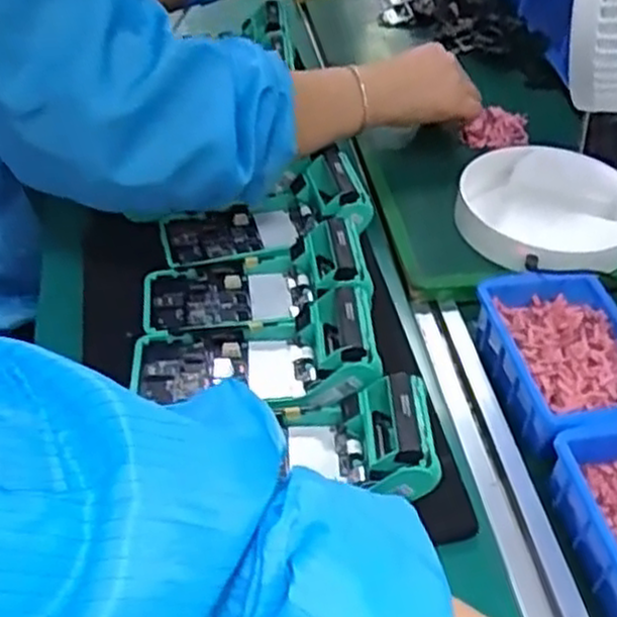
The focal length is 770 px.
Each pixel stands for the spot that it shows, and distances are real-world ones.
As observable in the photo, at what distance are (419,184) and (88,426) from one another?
0.533m

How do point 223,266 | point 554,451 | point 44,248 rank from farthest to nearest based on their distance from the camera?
point 44,248 → point 223,266 → point 554,451

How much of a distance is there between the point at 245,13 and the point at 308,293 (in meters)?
0.454

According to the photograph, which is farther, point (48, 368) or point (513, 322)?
point (513, 322)

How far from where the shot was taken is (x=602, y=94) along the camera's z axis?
53.6cm

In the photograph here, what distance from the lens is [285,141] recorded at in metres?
0.587

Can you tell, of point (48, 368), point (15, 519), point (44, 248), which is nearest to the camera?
point (15, 519)

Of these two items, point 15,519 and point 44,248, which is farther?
point 44,248

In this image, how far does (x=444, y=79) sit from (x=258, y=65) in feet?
0.796

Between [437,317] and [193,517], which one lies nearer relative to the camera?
[193,517]

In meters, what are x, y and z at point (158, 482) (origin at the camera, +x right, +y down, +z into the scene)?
(-0.044, 0.051, 0.224)

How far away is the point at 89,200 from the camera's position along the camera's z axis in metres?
0.592

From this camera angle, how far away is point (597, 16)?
19.61 inches

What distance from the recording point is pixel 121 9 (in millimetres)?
525

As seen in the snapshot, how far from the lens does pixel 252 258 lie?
0.620 meters

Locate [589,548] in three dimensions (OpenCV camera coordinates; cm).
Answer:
(17.1, 14.7, 46.1)

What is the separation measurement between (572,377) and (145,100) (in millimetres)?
351

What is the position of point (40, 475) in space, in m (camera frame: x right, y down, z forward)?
(-0.081, 0.050, 0.228)

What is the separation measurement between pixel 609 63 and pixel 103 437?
42.8 centimetres

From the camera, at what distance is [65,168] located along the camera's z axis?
0.557m

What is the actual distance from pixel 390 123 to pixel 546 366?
0.993ft

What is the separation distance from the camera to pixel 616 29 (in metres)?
0.507

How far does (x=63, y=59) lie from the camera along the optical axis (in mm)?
507
